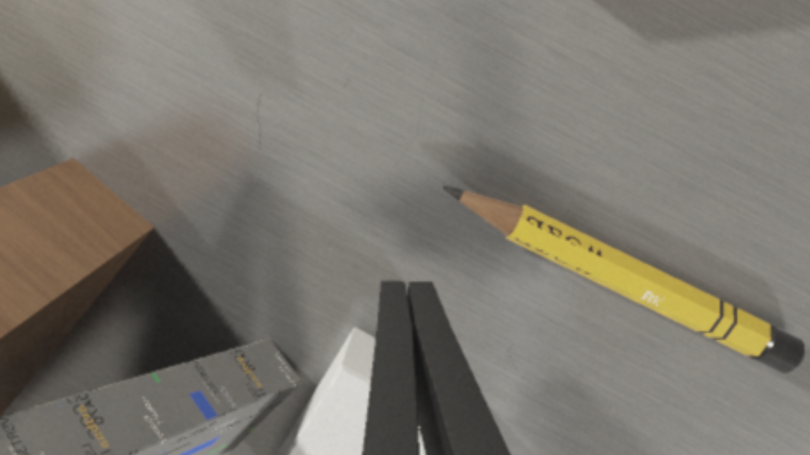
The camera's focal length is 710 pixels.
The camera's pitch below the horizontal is 72°.
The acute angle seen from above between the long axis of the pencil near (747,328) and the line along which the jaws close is 23°.
